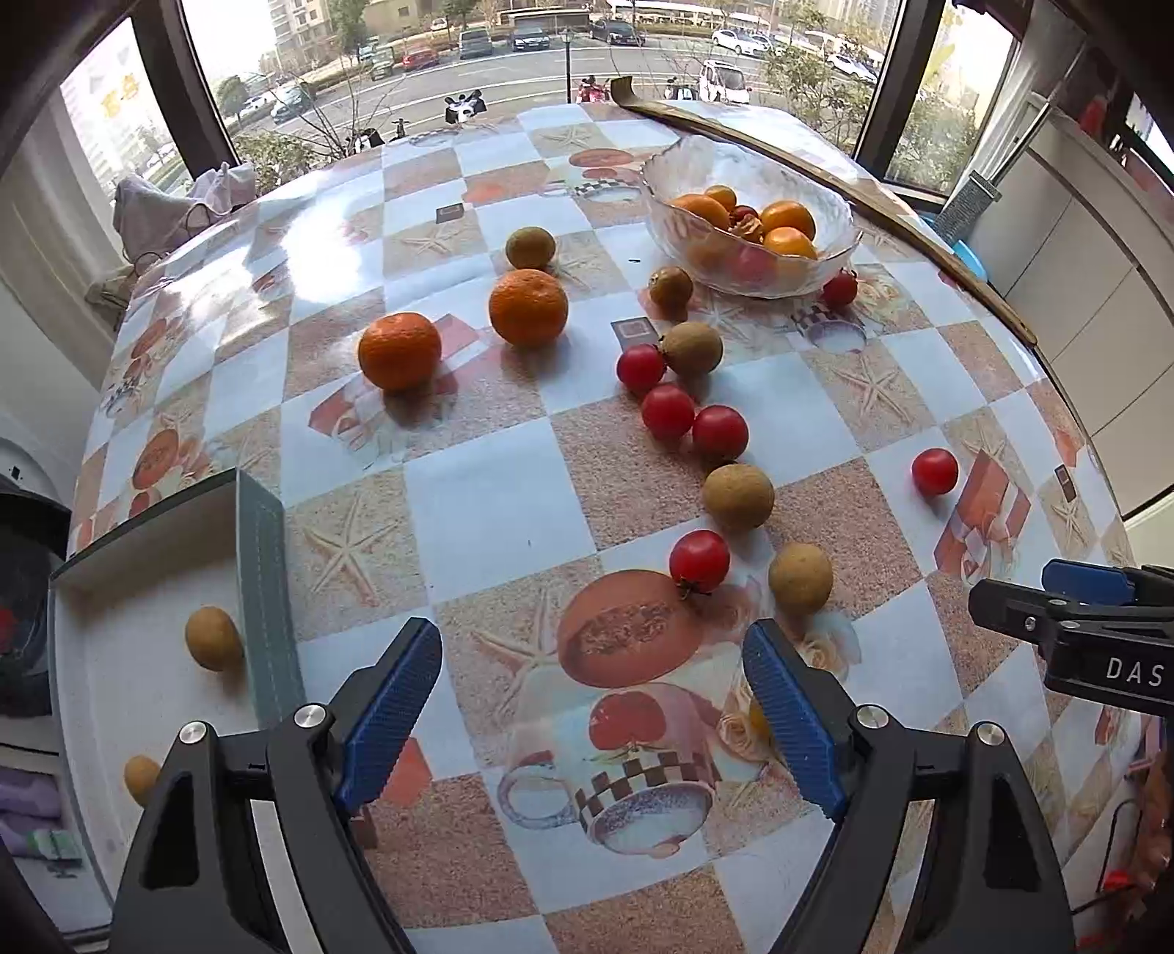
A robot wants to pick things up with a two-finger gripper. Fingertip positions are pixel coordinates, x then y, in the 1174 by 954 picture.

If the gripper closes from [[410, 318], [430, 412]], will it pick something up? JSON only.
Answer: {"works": true}

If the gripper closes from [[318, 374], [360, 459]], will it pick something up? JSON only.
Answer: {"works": false, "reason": "misses"}

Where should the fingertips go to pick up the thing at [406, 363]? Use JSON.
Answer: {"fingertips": [[357, 384], [461, 346]]}

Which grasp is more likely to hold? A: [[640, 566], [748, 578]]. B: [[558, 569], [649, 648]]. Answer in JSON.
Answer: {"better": "A", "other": "misses"}

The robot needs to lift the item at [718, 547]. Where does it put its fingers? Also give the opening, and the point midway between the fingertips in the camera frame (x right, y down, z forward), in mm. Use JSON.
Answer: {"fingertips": [[652, 528], [739, 605]], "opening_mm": 43, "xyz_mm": [38, 24, 160]}

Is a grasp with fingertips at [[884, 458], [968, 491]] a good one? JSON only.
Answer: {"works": true}

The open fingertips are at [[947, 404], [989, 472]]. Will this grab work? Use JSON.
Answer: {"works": false, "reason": "misses"}

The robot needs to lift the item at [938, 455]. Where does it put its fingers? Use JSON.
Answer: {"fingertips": [[905, 438], [952, 516]]}

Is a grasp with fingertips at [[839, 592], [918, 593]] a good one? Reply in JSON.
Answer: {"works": false, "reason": "misses"}

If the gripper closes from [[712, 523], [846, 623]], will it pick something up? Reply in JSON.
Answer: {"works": false, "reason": "blocked"}

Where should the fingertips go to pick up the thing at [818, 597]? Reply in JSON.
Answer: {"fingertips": [[757, 619], [828, 547]]}

